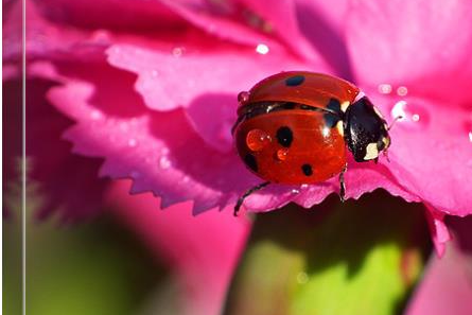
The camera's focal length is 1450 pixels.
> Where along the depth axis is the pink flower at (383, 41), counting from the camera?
Around 6.3 cm
